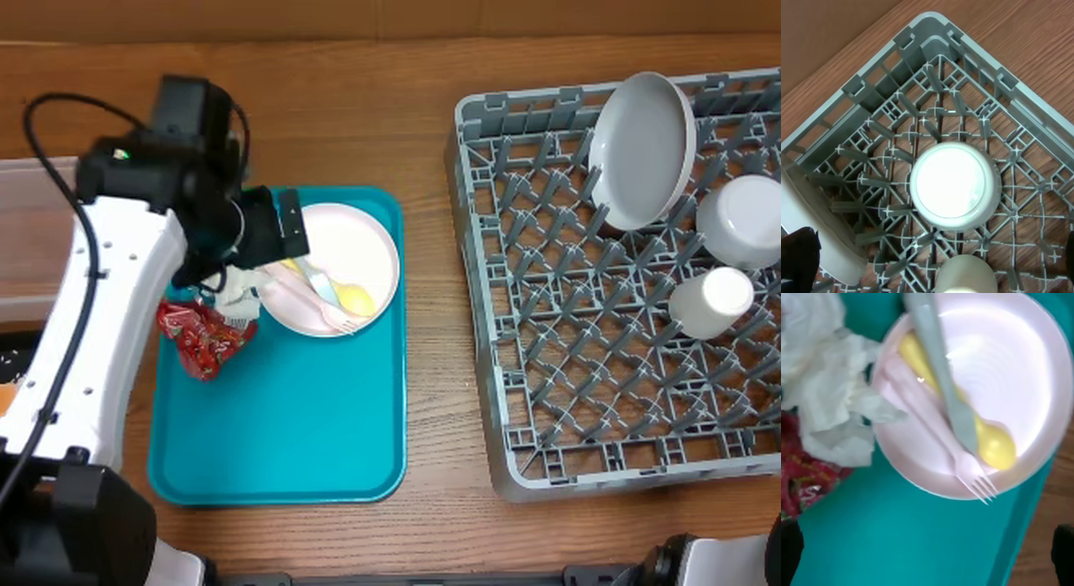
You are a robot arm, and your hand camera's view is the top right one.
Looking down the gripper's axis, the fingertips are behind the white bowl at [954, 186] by 18.2 cm.
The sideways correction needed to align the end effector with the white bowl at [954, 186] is 1.3 cm to the right.
